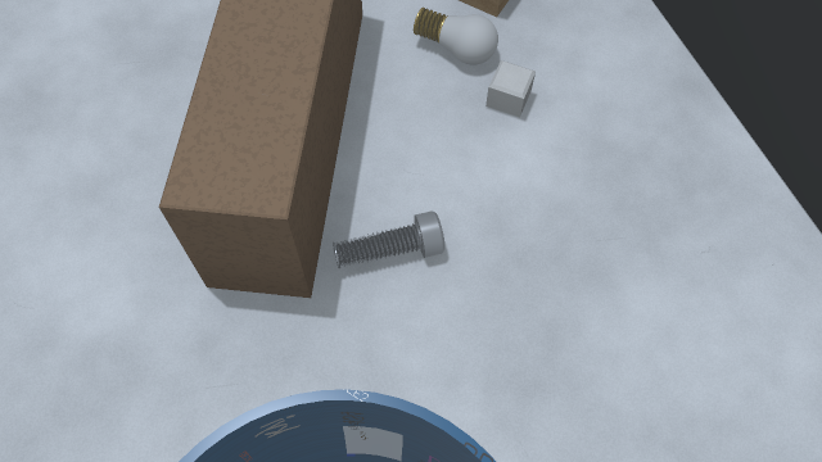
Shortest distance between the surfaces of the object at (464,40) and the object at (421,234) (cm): 8.5
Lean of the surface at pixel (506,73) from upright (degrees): 89
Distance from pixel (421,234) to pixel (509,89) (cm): 8.5
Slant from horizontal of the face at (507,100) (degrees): 89
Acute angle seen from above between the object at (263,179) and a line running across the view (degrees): 84
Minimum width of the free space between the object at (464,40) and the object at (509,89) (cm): 0.8
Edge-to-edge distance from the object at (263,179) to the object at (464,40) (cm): 2.8
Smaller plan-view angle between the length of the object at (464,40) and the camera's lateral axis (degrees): 24
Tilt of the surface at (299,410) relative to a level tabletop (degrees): 88
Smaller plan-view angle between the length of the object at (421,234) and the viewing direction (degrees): 75
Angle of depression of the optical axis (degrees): 63
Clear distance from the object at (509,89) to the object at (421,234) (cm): 6.8
